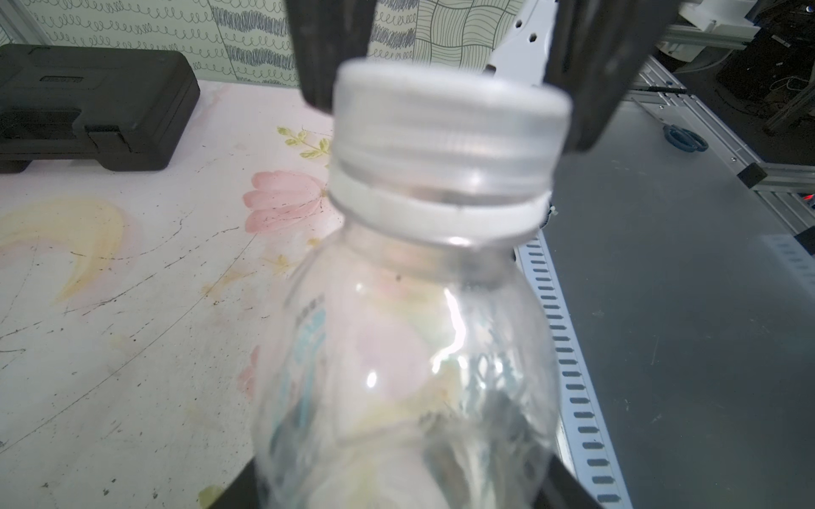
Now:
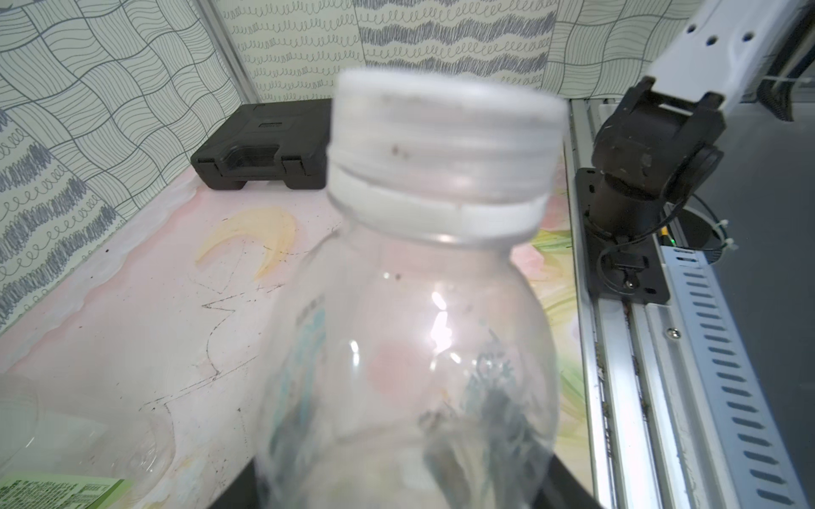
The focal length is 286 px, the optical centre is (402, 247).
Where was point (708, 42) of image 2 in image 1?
[531, 39]
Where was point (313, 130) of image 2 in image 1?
[135, 91]
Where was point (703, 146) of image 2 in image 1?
moved
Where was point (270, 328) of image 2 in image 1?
[91, 362]
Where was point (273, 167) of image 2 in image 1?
[74, 141]
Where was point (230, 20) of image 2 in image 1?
out of view
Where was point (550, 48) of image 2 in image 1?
[417, 25]
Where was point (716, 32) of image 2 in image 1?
[535, 30]
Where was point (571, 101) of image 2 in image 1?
hidden
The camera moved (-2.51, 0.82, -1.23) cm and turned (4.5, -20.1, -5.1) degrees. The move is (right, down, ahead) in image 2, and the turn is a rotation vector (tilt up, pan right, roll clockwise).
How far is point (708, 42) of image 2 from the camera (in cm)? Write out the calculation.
Match in image 1: (531, 39)
Lens distortion: small, but non-square pixels can throw off triangulation
Estimated depth ~ 21.3 cm
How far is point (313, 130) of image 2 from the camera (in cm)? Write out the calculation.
Match in image 1: (135, 91)
Lens distortion: small, but non-square pixels can throw off triangulation
Estimated depth ~ 48.2 cm
